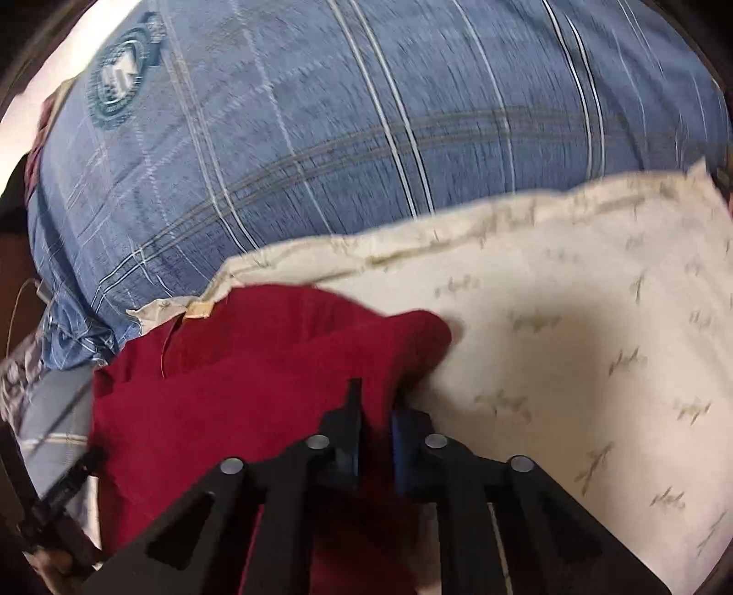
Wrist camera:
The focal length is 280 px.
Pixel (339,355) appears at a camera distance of 5 inches.
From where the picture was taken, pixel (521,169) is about 7 inches away.
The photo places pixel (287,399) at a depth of 4 inches.
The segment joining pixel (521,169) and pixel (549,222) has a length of 2 inches.
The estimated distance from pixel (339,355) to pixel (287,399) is 1 inch.
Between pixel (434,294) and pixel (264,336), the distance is 5 inches.
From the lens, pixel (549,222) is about 7 inches away.
